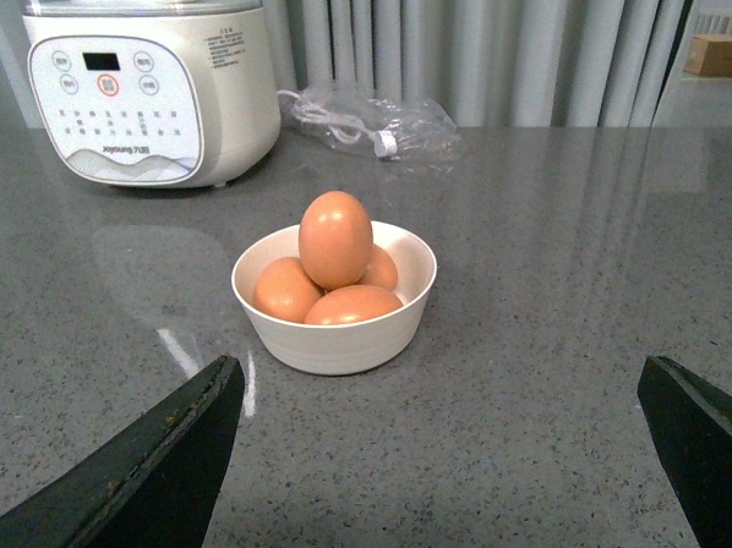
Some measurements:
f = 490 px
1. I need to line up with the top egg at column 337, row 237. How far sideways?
left by 3.9 cm
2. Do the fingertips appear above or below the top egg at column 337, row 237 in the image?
below
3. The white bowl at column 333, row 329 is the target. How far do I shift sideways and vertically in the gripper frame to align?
left by 3.7 cm, down by 7.8 cm
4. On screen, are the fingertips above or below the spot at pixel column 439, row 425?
above
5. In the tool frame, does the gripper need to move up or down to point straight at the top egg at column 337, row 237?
down
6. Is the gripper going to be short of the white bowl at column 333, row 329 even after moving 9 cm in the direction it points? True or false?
true
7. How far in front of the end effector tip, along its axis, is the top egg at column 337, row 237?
16.0 cm
